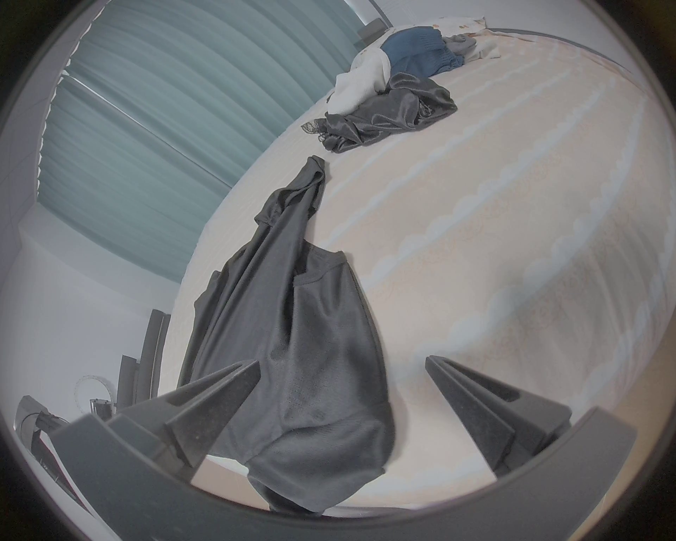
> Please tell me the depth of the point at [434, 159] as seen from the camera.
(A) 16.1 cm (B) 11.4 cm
A
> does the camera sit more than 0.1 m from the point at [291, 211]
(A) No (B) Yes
B
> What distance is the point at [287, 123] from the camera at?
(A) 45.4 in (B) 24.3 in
A
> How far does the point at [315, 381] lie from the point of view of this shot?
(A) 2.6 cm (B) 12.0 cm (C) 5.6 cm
B
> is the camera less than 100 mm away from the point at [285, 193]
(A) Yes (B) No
B
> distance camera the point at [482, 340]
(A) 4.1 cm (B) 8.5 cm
B
